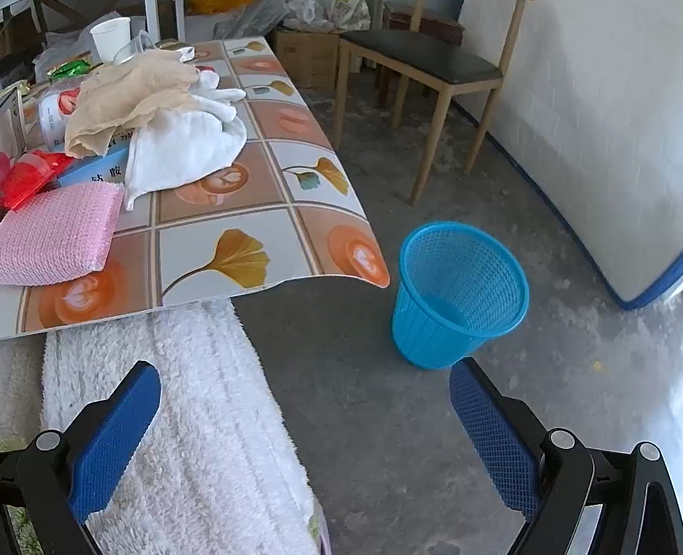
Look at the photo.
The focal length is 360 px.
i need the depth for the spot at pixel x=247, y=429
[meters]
0.213 meters.
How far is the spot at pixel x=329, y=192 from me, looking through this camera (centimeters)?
27.8 centimeters.
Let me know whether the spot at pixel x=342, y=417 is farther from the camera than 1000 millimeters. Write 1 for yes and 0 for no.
0
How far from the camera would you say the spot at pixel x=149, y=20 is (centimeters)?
73.7 centimeters.
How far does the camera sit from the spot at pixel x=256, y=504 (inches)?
7.1 inches.
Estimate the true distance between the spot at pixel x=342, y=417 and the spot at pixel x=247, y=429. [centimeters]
45.0 centimeters.
